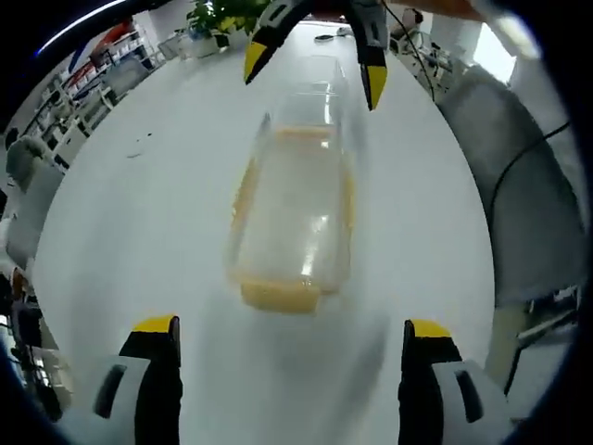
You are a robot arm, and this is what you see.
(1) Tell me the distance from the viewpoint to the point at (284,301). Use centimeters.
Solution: 15.8 centimeters
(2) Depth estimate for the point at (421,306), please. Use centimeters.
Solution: 14.5 centimeters
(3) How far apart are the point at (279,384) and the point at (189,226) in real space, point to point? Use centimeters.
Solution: 18.0 centimeters
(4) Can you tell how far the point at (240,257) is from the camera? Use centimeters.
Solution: 17.5 centimeters
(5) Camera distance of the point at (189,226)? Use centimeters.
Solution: 19.2 centimeters
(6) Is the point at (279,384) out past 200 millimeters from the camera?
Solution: No
